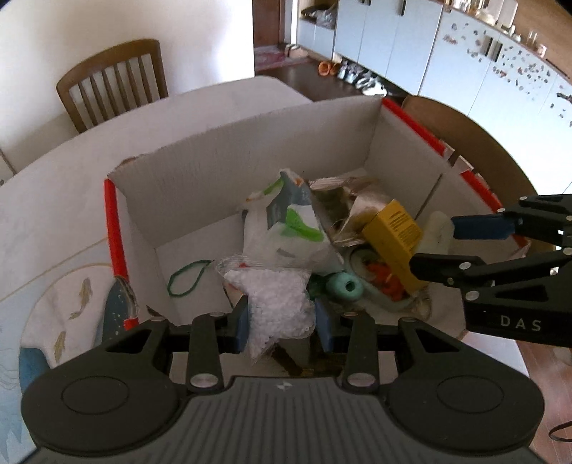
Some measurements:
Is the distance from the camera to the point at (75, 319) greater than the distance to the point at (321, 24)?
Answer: no
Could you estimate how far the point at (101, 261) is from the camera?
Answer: 249 millimeters
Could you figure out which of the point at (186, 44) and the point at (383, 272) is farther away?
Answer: the point at (186, 44)
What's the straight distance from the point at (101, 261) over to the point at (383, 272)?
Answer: 292 millimeters
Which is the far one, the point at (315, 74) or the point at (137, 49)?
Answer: the point at (315, 74)
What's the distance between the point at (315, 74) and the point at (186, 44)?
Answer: 1562 millimeters
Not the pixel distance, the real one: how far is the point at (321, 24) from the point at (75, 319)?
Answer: 2753 millimeters
